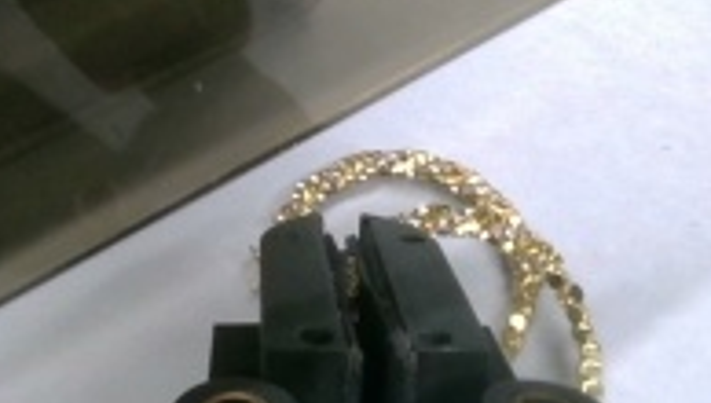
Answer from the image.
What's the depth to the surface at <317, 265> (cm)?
9 centimetres.
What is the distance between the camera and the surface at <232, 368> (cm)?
8 centimetres.
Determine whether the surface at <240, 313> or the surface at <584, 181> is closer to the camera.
The surface at <240, 313>.
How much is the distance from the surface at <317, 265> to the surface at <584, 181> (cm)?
7 centimetres.
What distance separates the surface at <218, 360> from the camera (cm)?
8 centimetres.
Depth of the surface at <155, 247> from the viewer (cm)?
13 centimetres.
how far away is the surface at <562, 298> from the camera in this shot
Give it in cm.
13 centimetres.
